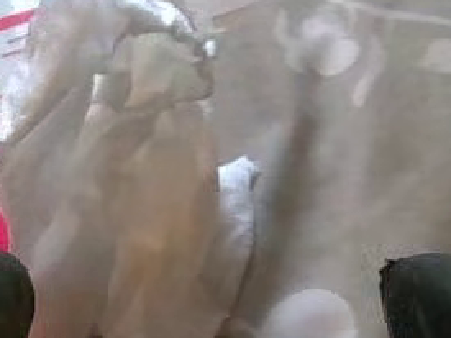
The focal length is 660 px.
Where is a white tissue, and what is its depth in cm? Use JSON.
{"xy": [132, 232], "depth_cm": 12.0}
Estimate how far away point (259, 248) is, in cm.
14.6
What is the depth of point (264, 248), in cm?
14.6
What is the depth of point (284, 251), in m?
0.147
